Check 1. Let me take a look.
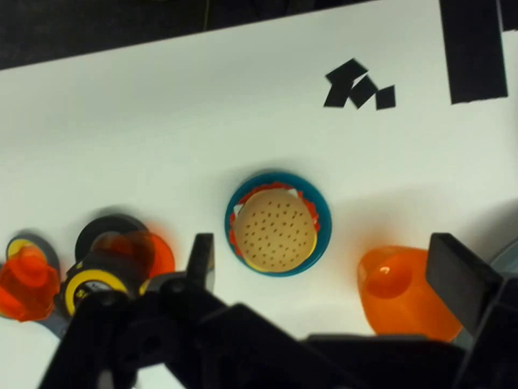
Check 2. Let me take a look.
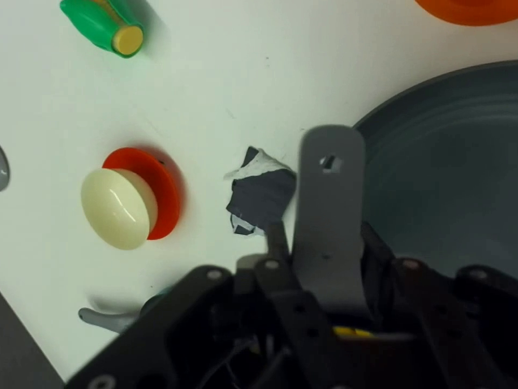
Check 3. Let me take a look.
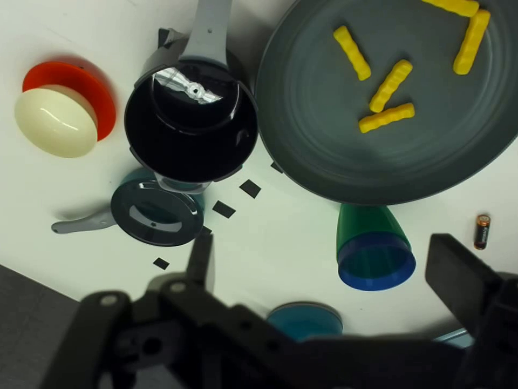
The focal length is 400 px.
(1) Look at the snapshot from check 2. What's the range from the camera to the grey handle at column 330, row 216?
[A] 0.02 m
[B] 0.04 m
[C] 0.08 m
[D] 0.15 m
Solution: D
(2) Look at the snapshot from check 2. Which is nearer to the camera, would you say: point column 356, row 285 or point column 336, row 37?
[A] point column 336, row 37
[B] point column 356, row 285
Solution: B
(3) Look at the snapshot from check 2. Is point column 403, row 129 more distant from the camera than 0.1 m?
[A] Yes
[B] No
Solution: A
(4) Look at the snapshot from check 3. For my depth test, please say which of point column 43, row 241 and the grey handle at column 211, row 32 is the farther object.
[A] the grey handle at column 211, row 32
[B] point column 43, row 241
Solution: B
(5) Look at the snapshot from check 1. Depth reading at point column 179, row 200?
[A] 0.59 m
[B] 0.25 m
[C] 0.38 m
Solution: C
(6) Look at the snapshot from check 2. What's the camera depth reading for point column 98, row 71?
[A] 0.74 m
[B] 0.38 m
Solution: B
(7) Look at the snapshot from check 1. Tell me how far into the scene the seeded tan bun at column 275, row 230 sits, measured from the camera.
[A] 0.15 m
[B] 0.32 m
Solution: B
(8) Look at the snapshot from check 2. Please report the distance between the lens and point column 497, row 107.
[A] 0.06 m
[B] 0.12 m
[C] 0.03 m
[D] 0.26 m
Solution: D
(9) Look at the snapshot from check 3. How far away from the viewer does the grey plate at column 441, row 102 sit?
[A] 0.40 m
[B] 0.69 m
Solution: A
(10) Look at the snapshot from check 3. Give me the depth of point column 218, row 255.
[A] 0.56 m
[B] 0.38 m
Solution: A
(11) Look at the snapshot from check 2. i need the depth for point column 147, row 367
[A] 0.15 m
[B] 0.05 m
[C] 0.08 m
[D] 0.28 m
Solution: C
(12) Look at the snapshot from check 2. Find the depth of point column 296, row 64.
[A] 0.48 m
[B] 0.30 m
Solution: B
